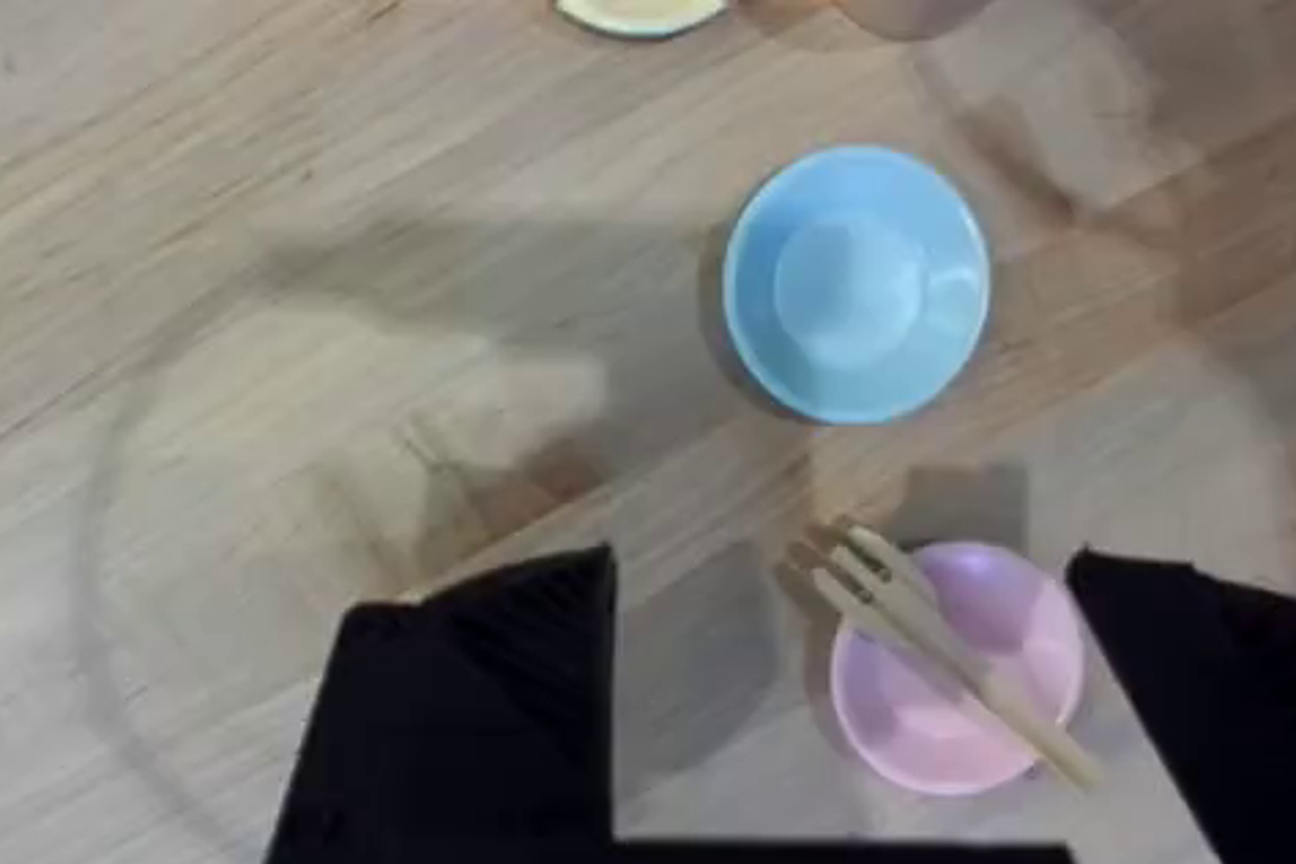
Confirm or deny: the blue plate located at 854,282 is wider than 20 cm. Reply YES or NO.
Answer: NO
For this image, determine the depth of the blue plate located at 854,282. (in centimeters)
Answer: 29.7 cm
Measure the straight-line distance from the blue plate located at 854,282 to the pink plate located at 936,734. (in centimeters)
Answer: 14.3 cm
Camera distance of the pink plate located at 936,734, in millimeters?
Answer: 314 mm
